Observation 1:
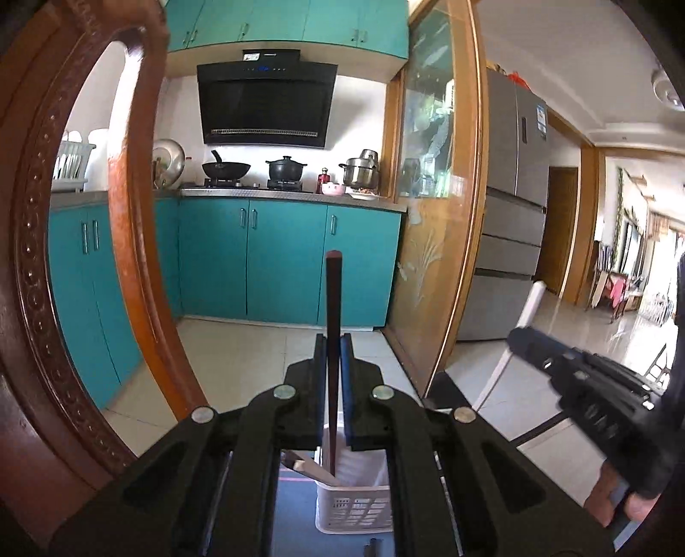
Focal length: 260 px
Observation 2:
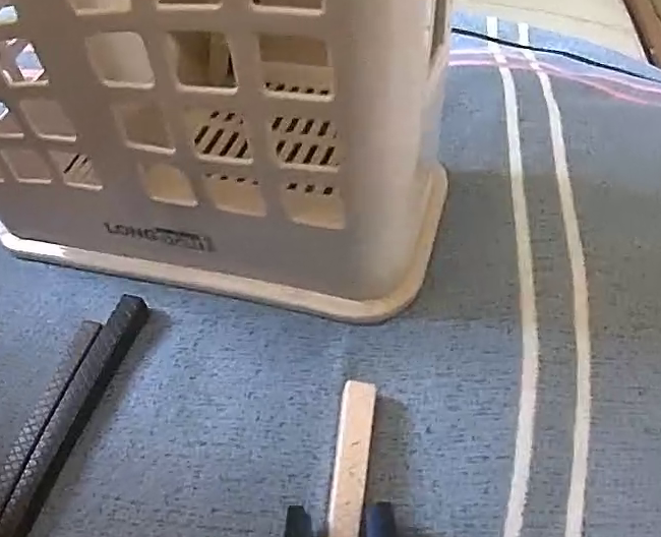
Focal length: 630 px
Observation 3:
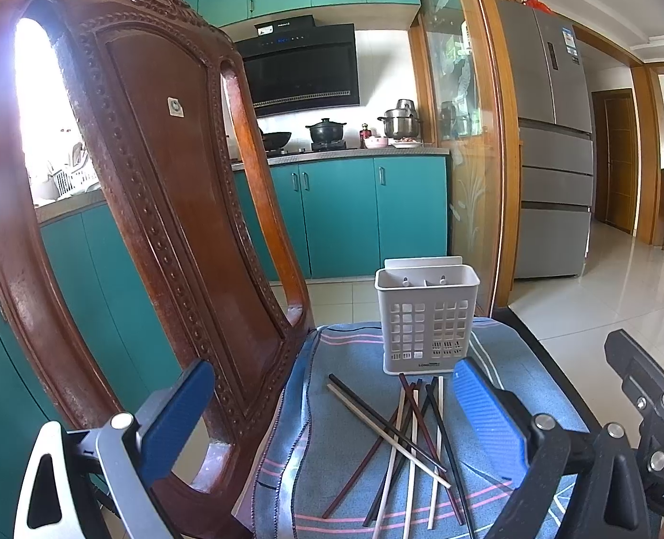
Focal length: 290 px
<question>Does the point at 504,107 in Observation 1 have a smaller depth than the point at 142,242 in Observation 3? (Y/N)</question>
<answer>N</answer>
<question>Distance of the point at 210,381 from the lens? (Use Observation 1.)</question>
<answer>39.0 inches</answer>
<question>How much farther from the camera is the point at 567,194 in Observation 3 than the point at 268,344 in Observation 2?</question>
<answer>46.3 inches</answer>
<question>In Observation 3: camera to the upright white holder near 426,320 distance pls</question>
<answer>15.2 inches</answer>
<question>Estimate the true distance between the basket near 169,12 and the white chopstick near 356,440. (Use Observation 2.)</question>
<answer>3.7 inches</answer>
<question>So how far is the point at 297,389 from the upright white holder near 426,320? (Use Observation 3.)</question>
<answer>8.3 inches</answer>
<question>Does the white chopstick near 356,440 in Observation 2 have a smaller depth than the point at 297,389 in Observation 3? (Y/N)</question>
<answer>Y</answer>
